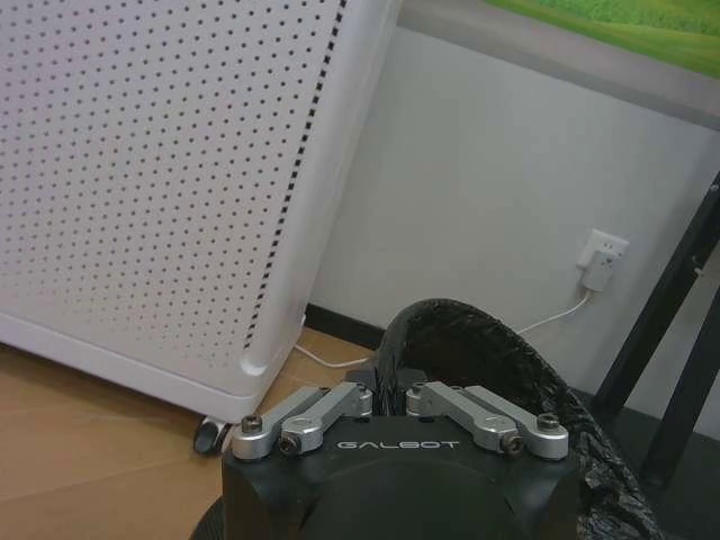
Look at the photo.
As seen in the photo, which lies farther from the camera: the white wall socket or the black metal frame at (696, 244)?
the white wall socket
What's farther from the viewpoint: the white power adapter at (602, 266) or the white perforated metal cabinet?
the white power adapter
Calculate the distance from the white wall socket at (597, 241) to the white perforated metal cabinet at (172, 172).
roughly 32.8 inches
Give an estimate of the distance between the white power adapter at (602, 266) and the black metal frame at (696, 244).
roughly 6.4 inches
